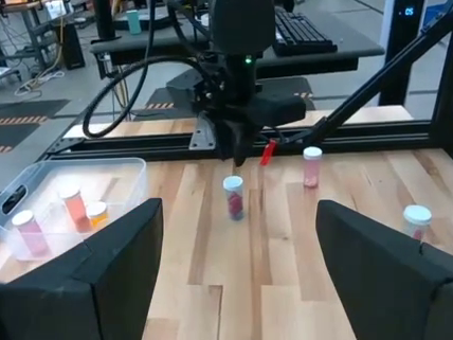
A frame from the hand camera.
Operator: Is the small medicine bottle seen at (311,151) leftward or rightward of the gripper? Format: JSON
Robot: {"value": "right"}
Operator: From the wrist camera, does the white cap seen at (417,214) show up left or right of the gripper? Format: JSON
Robot: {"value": "right"}
Operator: How far away along the pointing direction is the small medicine bottle seen at (311,151) from the gripper fingertips (mm)? No need to be exact. Format: JSON
Robot: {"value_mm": 388}
Operator: Based on the hand-eye camera, up or down to aim at the white cap seen at (417,214)? Format: JSON
Robot: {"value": "down"}
